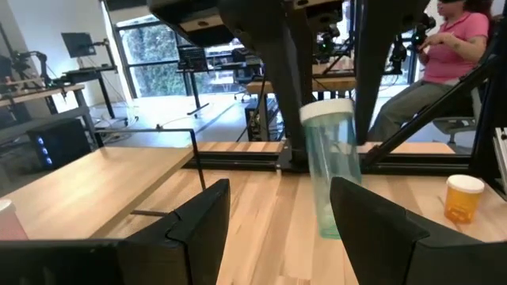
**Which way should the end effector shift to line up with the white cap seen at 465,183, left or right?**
The answer is right.

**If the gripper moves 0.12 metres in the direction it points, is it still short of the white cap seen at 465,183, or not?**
Yes

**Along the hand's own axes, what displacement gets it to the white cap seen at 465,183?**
Move 0.318 metres right, 0.138 metres down and 0.259 metres forward.

